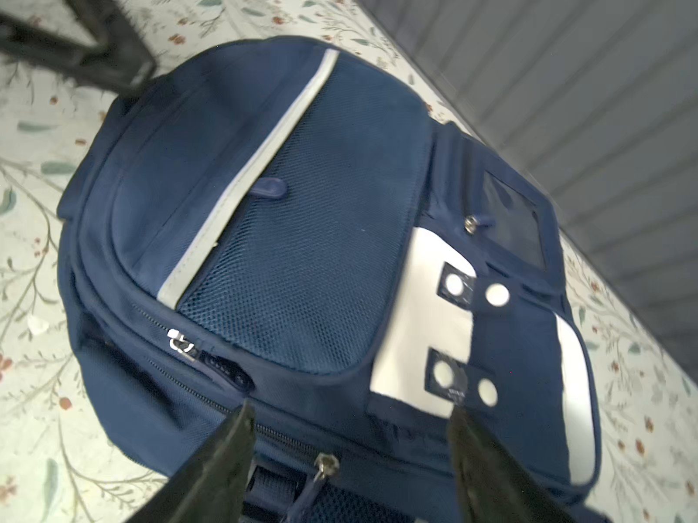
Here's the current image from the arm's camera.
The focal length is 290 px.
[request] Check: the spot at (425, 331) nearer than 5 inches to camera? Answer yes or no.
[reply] no
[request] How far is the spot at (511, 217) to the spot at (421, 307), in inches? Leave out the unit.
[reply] 6.1
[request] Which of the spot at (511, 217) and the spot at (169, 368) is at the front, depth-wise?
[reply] spot at (169, 368)
